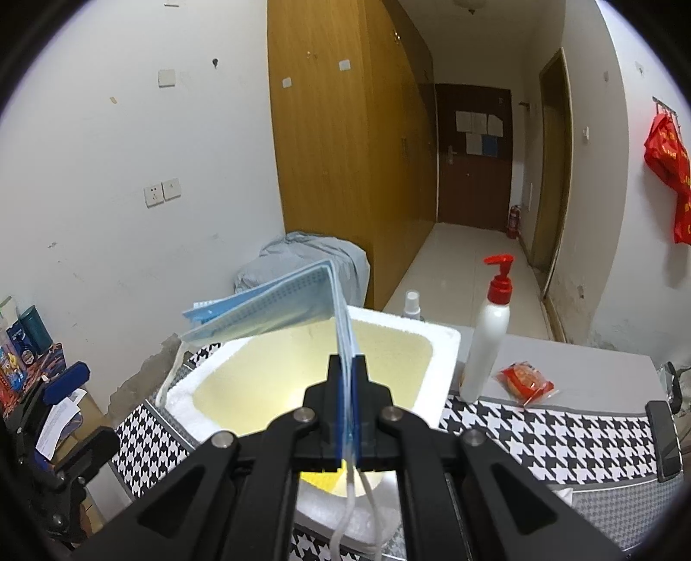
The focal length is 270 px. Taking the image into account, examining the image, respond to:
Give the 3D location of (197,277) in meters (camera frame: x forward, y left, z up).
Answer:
(1.110, 0.700, 0.076)

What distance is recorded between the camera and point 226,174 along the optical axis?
112.3cm

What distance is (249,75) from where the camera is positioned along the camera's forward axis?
1001mm

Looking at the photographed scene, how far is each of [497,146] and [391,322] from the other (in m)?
3.682

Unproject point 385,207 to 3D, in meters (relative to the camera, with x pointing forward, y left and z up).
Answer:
(1.526, -0.240, 0.518)

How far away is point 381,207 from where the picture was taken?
1476 mm

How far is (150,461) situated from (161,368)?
93.4cm

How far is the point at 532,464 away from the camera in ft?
0.681

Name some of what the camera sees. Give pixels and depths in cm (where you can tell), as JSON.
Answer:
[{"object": "red snack packet", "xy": [524, 382], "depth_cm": 29.8}, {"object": "dark phone", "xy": [665, 447]}, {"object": "white pump bottle", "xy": [488, 341], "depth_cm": 26.1}]

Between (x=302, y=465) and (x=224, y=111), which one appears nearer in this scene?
(x=302, y=465)

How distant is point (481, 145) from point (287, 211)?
9.378 feet

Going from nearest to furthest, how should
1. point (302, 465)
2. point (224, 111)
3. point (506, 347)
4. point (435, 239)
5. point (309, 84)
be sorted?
point (302, 465) → point (506, 347) → point (224, 111) → point (309, 84) → point (435, 239)

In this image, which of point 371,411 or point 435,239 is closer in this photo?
point 371,411

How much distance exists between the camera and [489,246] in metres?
2.761

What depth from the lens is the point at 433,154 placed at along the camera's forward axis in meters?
2.879

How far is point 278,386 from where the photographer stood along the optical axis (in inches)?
10.11

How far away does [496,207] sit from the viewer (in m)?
3.077

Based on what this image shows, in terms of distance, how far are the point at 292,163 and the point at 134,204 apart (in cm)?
90.6
